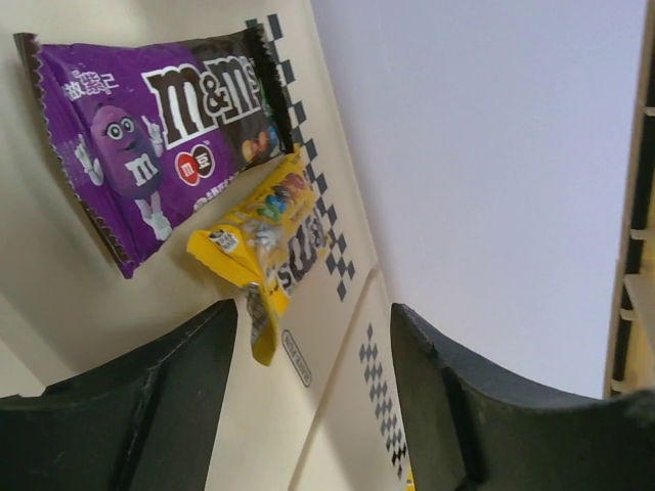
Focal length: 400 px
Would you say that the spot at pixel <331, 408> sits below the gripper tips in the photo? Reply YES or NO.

YES.

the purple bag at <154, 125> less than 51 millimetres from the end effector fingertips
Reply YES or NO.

NO.

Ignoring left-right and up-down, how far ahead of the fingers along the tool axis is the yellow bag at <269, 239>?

Roughly 22 millimetres.

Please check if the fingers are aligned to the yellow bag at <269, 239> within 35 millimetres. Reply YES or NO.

YES.

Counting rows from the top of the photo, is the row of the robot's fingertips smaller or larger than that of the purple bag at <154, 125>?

Larger.

